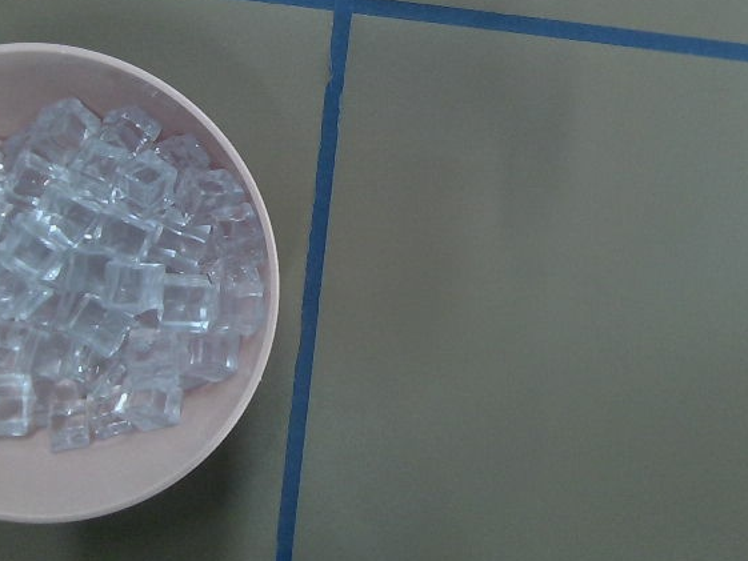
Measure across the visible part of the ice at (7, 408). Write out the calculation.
Actual span ≈ 3.1 cm
Edge pixels: (7, 373), (7, 436)
Apparent span = 436 − 373 = 63 px
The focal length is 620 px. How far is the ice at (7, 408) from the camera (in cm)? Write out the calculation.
Depth = focal length × actual span ÷ apparent span = 620 × 3.1 ÷ 63 = 30.5 cm
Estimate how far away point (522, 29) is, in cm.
35.9
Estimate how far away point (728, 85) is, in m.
0.365
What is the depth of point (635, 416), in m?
0.372
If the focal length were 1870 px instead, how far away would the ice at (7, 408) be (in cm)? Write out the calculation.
Depth = focal length × actual span ÷ apparent span = 1870 × 3.1 ÷ 63 = 92.0 cm
